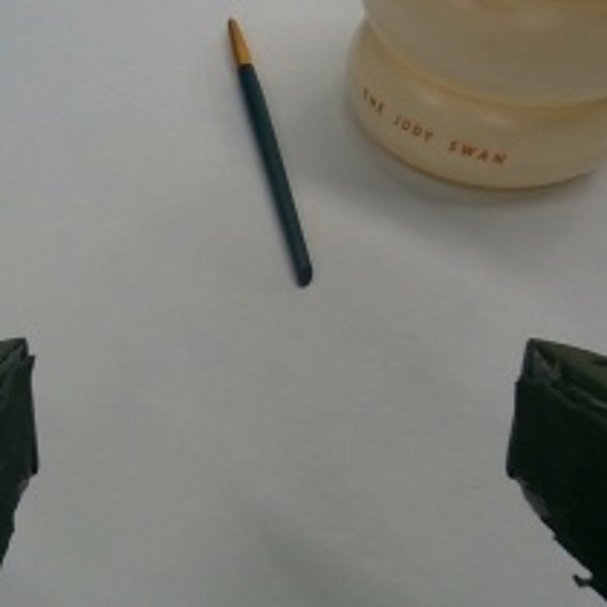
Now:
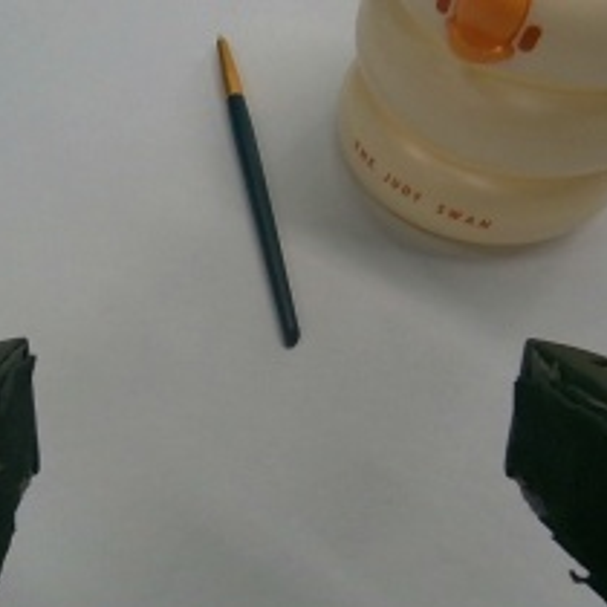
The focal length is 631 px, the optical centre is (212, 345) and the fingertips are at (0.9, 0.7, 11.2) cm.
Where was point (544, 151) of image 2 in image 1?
[559, 71]
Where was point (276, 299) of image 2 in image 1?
[288, 242]
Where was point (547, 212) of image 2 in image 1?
[567, 145]
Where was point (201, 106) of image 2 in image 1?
[212, 80]
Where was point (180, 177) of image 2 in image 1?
[191, 140]
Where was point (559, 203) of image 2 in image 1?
[578, 134]
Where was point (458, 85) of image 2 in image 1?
[464, 8]
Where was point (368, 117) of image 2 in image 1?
[376, 64]
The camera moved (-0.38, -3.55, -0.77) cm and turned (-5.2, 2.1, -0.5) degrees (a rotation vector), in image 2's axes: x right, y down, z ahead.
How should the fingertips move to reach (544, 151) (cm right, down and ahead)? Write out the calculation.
Same point in image 1: (559, 71)
Lens distortion: small
With the camera's turn undone = (559, 71) rotated by (5.2, -2.1, 0.5) degrees = (547, 9)
Shift in y = 9 - 151 = -142 px
Pixels from centre = 9 - 345 = -336 px
Depth = (focal length × move down - pixels from centre × move ahead) / shift = (631 × (-3.55) - (-336) × (-0.77)) / (-142) = (-2240.05 - 258.72) / (-142) = -2498.77 / (-142) = 17.6 cm
Right of the camera ≈ 9.4 cm
Down from the camera ≈ -5.5 cm
From the fingertips = (right, down, depth) - fingertips = (9.4, -5.5, 17.6) - (0.9, 0.7, 11.2) = (8.5, -6.2, 6.4) cm
Would the fingertips close on that exact spot? no
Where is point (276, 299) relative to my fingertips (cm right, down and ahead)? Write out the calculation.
Same point in image 1: (288, 242)
Lens distortion: small
With the camera's turn undone = (288, 242) rotated by (5.2, -2.1, 0.5) degrees = (267, 183)
Shift in y = 183 - 299 = -116 px
Pixels from centre = 183 - 345 = -162 px
Depth = (focal length × move down - pixels from centre × move ahead) / shift = (631 × (-3.55) - (-162) × (-0.77)) / (-116) = (-2240.05 - 124.74) / (-116) = -2364.79 / (-116) = 20.4 cm
Right of the camera = (x - centre x) × depth / focal length = (276 - 212) × 20.4 / 631 = 2.1 cm
Down from the camera = (y - centre y) × depth / focal length = (299 - 345) × 20.4 / 631 = -1.5 cm
From the fingertips = (right, down, depth) - fingertips = (2.1, -1.5, 20.4) - (0.9, 0.7, 11.2) = (1.2, -2.2, 9.2) cm
Would the fingertips close on that exact spot? no
